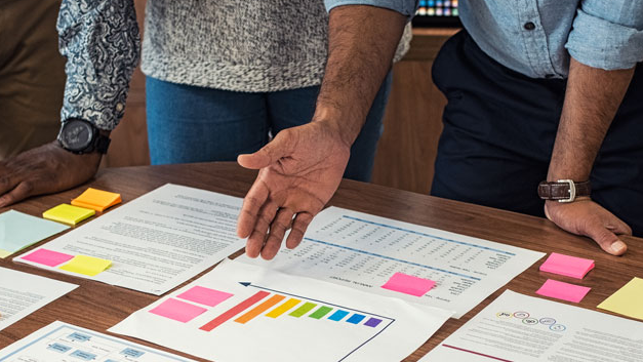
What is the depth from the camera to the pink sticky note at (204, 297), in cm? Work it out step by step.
Edges: (177, 296), (232, 294)
Physical size across the view: about 6.1 cm
Apparent size = sqrt((232 - 177)^2 + (296 - 294)^2) = 55 px
Focal length: about 1160 px
Distance = focal length * physical size / apparent size = 1160 * 6.1 / 55 = 128.7 cm
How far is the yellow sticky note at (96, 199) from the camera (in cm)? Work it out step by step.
Edges: (71, 202), (121, 199)
Physical size across the view: about 6.8 cm
Apparent size = sqrt((121 - 71)^2 + (202 - 199)^2) = 50 px
Distance = focal length * physical size / apparent size = 1160 * 6.8 / 50 = 157.8 cm
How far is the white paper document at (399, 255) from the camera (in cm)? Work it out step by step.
Edges: (258, 262), (543, 253)
Physical size across the view: about 34.0 cm
Apparent size = sqrt((543 - 258)^2 + (262 - 253)^2) = 285 px
Distance = focal length * physical size / apparent size = 1160 * 34.0 / 285 = 138.4 cm
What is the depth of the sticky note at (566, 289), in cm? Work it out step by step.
Edges: (541, 286), (585, 296)
Physical size across the view: about 5.0 cm
Apparent size = sqrt((585 - 541)^2 + (296 - 286)^2) = 45 px
Distance = focal length * physical size / apparent size = 1160 * 5.0 / 45 = 128.9 cm
